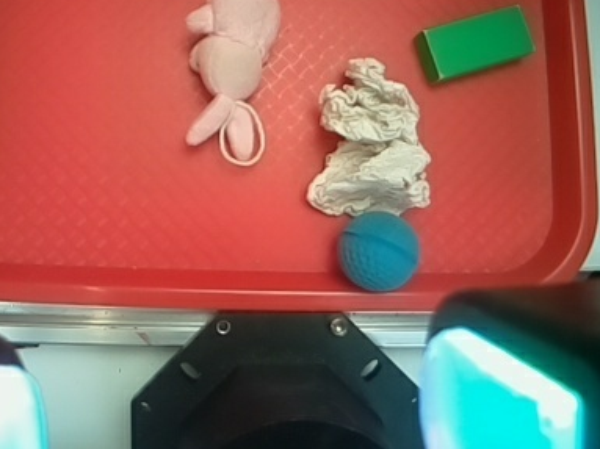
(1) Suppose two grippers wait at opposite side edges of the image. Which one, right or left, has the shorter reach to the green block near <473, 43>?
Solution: Right
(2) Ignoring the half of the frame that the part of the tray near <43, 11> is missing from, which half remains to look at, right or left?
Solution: Left
